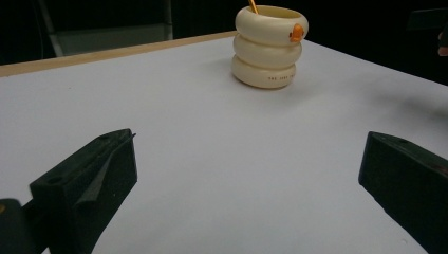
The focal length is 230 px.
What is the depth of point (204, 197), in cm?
18.8
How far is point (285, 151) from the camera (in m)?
0.24
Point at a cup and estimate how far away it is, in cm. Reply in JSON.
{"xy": [273, 30], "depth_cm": 28.8}
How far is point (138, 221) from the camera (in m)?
0.17
